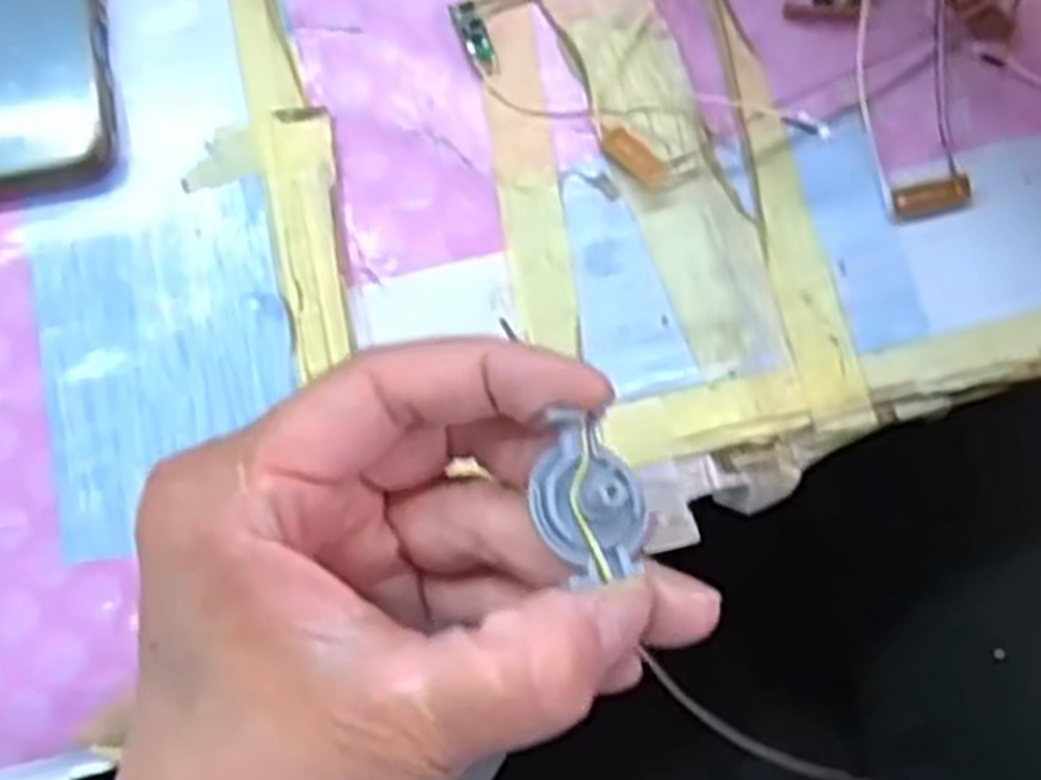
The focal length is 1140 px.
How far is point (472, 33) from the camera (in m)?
0.324
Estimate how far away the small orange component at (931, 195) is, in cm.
32.1
